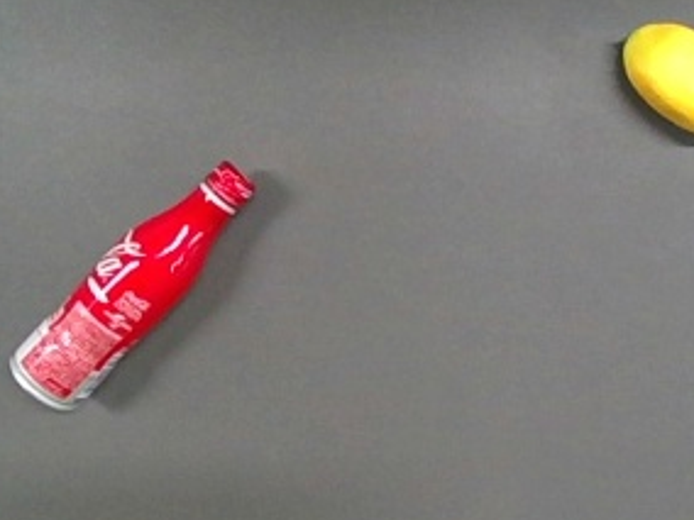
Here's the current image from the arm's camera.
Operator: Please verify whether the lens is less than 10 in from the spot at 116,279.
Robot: No
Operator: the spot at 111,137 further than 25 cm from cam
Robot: Yes
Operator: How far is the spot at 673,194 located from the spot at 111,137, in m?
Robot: 0.345 m
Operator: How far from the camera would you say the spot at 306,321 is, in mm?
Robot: 607 mm
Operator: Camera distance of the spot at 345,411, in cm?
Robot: 61.0 cm
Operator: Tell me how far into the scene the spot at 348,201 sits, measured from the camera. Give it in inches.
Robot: 23.5 in
